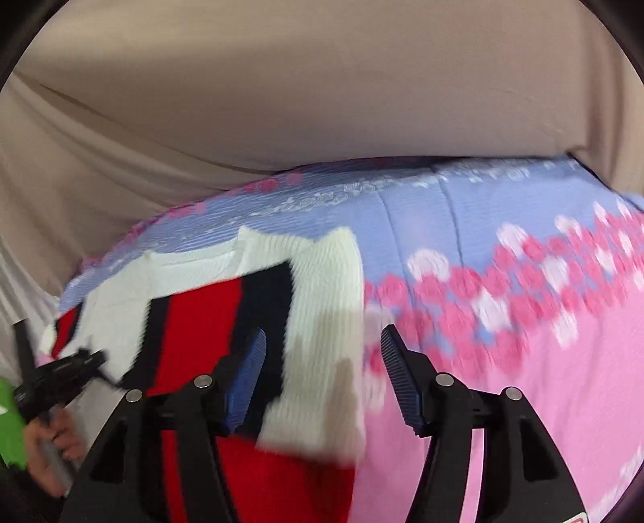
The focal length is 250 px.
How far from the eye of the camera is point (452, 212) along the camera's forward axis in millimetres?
228

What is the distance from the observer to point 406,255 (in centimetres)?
21.7

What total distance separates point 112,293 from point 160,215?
0.208m

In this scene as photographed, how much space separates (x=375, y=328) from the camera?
7.28 inches

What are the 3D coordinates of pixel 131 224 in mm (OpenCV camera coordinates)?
(-464, -111, 465)

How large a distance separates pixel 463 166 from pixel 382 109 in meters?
0.128

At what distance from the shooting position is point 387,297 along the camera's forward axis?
0.653 feet

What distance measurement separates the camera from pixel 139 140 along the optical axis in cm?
29.5

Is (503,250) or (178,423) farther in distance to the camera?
(503,250)

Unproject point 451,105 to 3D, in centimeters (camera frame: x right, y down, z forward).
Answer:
(14.9, -19.0, 21.3)

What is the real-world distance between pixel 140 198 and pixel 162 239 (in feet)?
0.649

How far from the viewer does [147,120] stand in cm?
26.0

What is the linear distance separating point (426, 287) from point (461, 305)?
3.3cm

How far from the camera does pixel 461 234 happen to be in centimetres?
21.2

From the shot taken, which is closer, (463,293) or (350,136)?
(463,293)

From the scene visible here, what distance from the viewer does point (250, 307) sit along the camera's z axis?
0.211 meters

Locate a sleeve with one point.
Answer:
(322, 305)

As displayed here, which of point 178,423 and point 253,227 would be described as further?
point 253,227
